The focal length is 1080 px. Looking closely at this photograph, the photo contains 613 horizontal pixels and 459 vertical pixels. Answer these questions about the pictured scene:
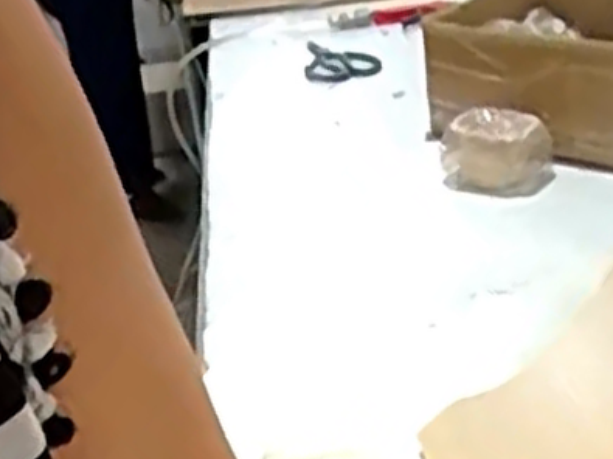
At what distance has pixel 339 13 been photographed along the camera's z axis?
1.62 meters

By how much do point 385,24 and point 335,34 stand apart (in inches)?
2.93

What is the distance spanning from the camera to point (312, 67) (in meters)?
1.48

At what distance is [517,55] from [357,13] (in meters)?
0.58

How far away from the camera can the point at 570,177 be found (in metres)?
1.03

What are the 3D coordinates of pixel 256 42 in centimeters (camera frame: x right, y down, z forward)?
(-7.3, -27.8, 161.4)

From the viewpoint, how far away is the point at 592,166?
1.02 metres

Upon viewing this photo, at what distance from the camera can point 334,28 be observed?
1588 millimetres

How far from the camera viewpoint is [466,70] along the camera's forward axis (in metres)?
1.06

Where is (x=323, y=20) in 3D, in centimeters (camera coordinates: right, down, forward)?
(2.6, -31.2, 161.2)

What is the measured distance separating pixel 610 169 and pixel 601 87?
8.0 centimetres

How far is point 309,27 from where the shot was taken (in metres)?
1.58

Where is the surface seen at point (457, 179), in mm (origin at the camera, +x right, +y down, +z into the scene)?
(144, -48, 1024)

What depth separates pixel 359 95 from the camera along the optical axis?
1.38 metres

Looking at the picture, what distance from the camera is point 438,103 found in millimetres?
1131

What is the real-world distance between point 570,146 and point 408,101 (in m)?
0.30
